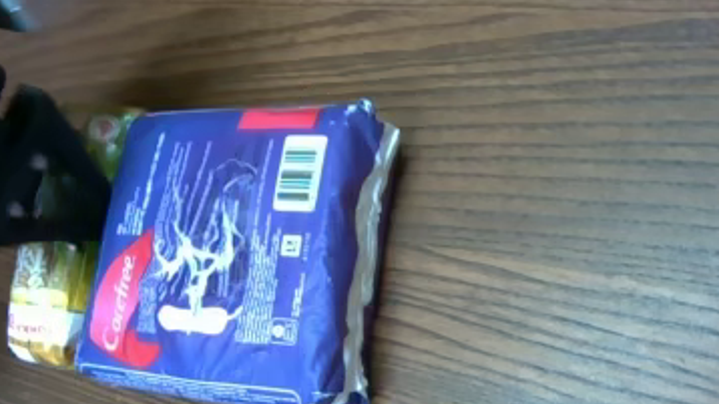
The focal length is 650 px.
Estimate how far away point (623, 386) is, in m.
0.26
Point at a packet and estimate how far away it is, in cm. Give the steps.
Pixel: (248, 220)
Endpoints: (220, 403), (253, 111)
Apparent span = sqrt((253 - 220)^2 + (403 - 111)^2) = 294 px
True span ≈ 12.3 cm
Depth = focal length * true span / apparent span = 650 * 12.3 / 294 = 27.2 cm
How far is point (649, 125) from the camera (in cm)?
28.2
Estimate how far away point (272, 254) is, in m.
0.26
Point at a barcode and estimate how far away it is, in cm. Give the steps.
Pixel: (304, 147)
Endpoints: (292, 213), (306, 135)
Apparent span = sqrt((306 - 292)^2 + (213 - 135)^2) = 79 px
True span ≈ 3.3 cm
Depth = focal length * true span / apparent span = 650 * 3.3 / 79 = 27.2 cm
